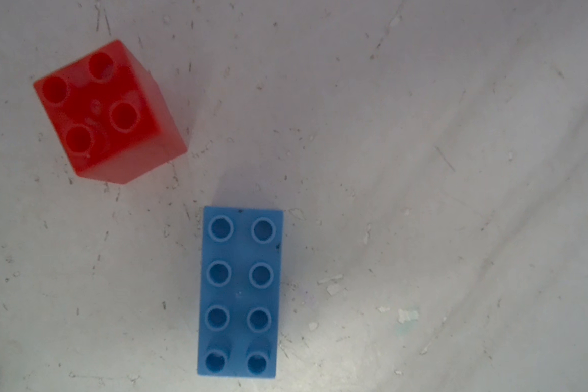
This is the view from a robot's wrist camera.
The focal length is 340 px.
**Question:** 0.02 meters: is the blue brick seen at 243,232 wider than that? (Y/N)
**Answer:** Y.

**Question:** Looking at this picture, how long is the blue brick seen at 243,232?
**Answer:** 0.063 meters.

